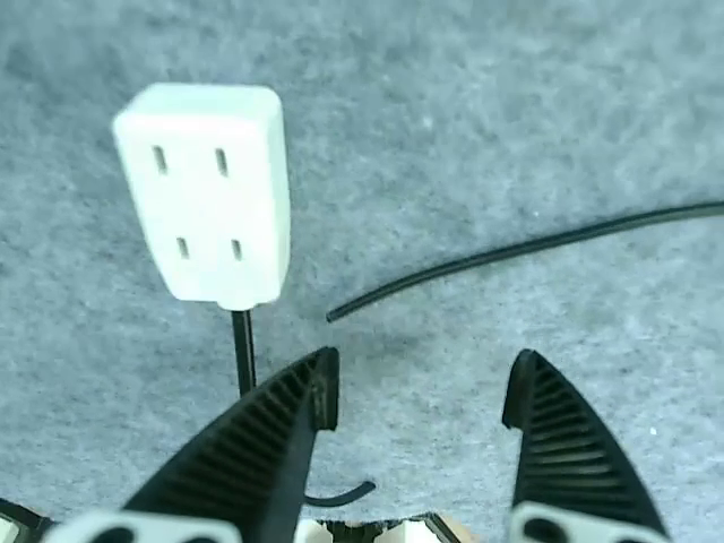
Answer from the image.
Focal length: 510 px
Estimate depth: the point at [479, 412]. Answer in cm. 18.3cm or so.
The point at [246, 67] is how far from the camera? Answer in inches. 4.2in.
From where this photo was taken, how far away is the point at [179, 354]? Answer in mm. The camera is 168mm from the point at [179, 354].
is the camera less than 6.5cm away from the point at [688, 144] No
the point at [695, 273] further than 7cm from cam Yes
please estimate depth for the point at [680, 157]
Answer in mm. I'd estimate 115mm.
